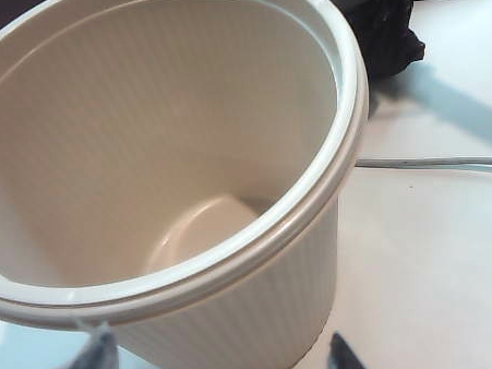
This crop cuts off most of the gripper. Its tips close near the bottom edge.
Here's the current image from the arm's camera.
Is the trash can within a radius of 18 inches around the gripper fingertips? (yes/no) Yes.
